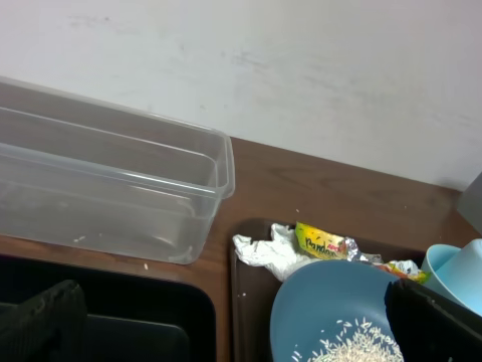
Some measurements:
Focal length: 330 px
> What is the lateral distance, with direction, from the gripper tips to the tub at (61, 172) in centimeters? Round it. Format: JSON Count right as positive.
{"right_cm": -13}
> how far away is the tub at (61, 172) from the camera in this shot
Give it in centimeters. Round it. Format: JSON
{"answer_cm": 25}
